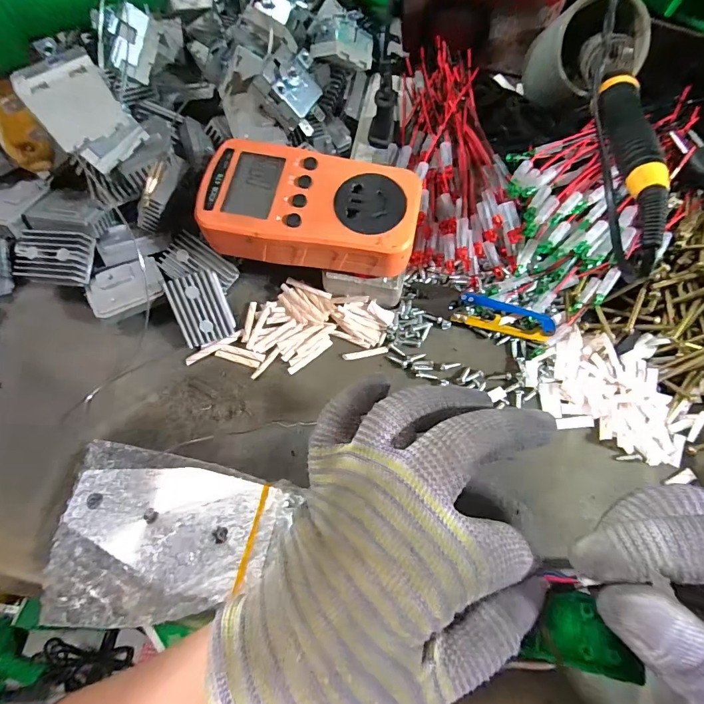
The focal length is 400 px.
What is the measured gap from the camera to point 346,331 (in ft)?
0.901

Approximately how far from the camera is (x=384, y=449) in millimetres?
158

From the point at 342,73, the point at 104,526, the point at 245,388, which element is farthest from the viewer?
the point at 342,73

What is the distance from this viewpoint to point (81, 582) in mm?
214

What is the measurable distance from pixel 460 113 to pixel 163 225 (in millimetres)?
217

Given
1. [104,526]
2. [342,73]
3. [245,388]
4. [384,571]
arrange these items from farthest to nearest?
[342,73] > [245,388] > [104,526] > [384,571]

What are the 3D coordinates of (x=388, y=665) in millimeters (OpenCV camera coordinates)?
(12, 100, 127)

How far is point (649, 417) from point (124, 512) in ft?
1.061

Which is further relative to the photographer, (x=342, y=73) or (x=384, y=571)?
(x=342, y=73)

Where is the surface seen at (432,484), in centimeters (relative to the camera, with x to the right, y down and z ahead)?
(3.0, 4.9, 14.6)

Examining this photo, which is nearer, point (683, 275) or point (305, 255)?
point (305, 255)

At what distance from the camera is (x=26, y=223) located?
25.6 cm

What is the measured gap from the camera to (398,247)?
0.223 m

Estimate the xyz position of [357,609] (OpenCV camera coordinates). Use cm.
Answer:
(0.2, 8.3, 12.9)

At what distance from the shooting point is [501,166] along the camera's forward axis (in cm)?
28.0

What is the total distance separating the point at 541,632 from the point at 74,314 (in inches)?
13.32

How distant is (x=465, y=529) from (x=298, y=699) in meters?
0.079

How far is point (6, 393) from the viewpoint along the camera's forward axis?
25.5 cm

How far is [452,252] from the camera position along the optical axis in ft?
0.869

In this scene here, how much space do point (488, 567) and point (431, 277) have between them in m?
0.189

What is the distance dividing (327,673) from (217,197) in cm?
23.2

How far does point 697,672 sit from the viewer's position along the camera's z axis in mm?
127

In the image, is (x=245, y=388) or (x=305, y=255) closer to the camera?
(x=305, y=255)
